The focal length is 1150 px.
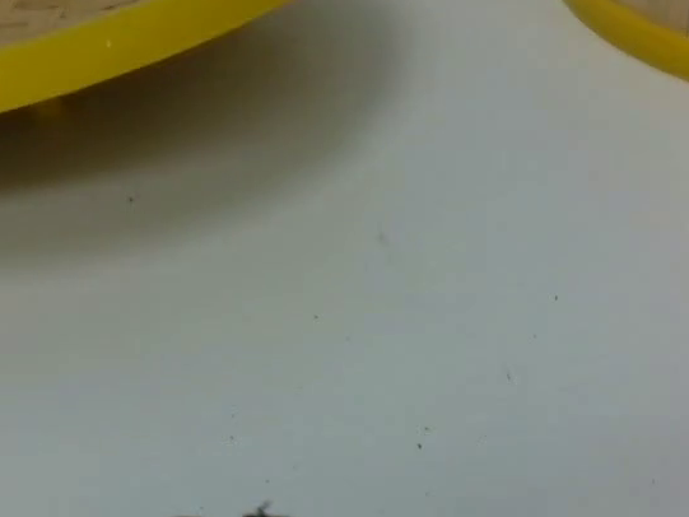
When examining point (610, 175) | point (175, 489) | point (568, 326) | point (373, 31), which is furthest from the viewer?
point (373, 31)

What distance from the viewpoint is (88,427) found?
313 millimetres

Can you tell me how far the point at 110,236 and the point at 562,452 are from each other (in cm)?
16.5

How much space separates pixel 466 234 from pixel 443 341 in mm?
51

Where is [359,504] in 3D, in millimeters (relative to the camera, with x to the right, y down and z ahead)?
(4, 62, 289)

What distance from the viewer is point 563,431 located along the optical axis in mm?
306

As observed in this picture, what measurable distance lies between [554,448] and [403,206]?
0.112 meters

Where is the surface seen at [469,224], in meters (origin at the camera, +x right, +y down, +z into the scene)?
(0.039, -0.011, 0.376)

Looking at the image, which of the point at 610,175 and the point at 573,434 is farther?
the point at 610,175

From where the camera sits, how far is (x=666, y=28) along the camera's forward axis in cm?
43.2

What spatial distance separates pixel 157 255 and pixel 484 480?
0.136 meters

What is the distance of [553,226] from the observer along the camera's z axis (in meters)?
0.374

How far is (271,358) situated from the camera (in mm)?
331

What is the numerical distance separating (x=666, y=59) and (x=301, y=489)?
0.759 feet

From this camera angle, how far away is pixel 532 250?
36.4 cm

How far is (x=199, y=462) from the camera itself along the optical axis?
301 mm

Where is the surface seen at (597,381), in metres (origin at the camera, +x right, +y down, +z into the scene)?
(0.068, 0.033, 0.320)

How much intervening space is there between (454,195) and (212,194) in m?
0.082

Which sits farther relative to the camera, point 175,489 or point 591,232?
point 591,232

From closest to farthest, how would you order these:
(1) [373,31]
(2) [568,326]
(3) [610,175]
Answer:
(2) [568,326], (3) [610,175], (1) [373,31]

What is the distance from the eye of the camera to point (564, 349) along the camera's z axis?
0.330 metres

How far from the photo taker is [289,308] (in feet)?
1.139

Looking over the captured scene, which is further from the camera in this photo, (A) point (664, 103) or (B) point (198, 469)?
(A) point (664, 103)
